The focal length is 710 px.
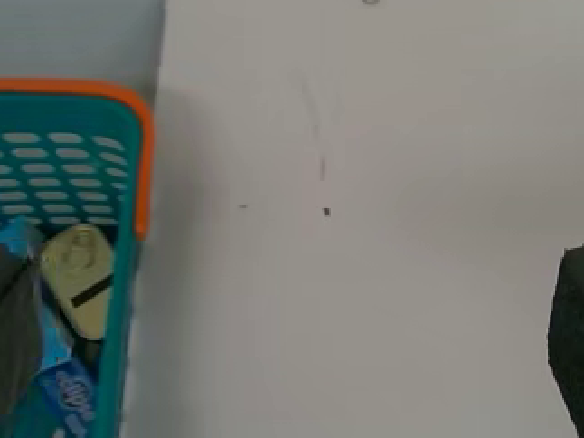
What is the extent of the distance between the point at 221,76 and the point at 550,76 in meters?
0.260

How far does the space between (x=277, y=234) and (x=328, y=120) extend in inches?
4.00

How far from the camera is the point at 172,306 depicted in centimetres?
46.7

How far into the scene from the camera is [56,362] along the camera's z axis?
0.558 meters

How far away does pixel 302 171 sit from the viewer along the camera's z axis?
0.511m

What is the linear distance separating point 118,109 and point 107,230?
15.8cm

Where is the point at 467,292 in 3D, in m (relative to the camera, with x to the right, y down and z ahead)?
(0.117, 0.049, 0.465)

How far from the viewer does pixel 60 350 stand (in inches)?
21.87

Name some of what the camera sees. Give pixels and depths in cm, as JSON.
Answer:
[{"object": "basket", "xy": [122, 301], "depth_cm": 40.7}, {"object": "blue packet", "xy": [69, 391], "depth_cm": 55.9}]

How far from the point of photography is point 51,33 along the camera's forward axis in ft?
2.139

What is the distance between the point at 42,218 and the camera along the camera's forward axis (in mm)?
622

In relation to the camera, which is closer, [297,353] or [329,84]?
[297,353]

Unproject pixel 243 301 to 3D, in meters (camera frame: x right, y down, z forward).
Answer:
(-0.031, 0.053, 0.467)

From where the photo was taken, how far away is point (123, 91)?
1.597ft

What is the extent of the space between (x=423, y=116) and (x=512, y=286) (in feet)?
0.483

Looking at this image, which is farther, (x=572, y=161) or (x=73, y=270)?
(x=73, y=270)

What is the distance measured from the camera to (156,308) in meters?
0.467

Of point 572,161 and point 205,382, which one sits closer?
point 205,382
